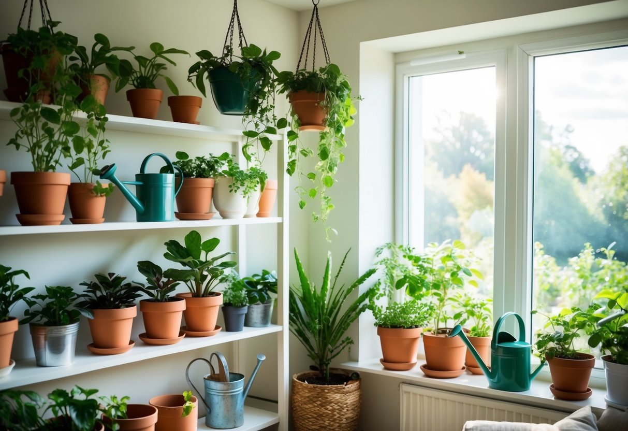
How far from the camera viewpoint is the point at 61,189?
196cm

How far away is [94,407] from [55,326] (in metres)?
0.33

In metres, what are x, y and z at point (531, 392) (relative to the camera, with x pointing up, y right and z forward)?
(-0.76, 0.94, 2.64)

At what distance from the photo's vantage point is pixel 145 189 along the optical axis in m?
2.22

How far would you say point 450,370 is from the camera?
9.39 feet

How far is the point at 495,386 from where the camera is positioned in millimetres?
2662

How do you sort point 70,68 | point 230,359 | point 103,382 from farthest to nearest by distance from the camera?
point 230,359
point 103,382
point 70,68

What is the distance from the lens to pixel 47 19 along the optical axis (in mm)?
2166

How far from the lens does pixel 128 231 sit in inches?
98.3

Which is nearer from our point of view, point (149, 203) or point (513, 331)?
point (149, 203)

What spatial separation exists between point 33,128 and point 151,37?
28.2 inches

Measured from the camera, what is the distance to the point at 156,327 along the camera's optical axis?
231 cm

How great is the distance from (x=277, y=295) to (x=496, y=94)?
145 centimetres

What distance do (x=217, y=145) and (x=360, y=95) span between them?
2.53 ft

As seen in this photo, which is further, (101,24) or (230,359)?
(230,359)

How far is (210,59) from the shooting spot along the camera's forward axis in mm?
2434

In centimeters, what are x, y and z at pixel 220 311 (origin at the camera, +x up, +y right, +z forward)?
(-46, -45, 292)

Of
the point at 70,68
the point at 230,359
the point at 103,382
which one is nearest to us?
the point at 70,68

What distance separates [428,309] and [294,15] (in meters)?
1.68

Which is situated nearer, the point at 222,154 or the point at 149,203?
the point at 149,203

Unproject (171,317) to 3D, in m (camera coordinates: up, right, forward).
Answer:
(-0.39, -0.54, 2.32)

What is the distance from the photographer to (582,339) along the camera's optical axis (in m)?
2.75

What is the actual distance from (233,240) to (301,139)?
0.68m
